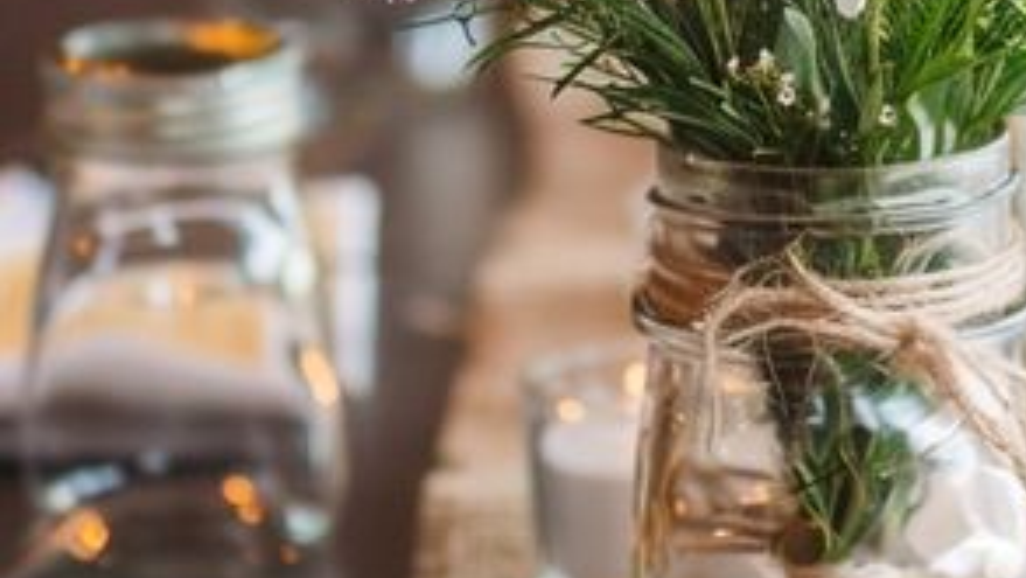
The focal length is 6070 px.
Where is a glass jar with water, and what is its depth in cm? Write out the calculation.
Pixel: (176, 306)
Endpoints: (169, 19), (190, 572)
Size in the image = √((190 − 169)² + (572 − 19)²) = 553 px
Actual size ≈ 13.3 cm
Distance from the camera = focal length × actual size / size in the image = 6070 × 13.3 / 553 = 146.0 cm
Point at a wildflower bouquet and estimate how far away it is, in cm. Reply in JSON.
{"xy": [803, 50], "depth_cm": 113.5}
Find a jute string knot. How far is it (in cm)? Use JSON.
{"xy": [933, 369], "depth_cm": 114.2}
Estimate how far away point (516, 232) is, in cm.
174.1
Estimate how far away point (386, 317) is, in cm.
166.0
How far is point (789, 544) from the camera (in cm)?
116.6
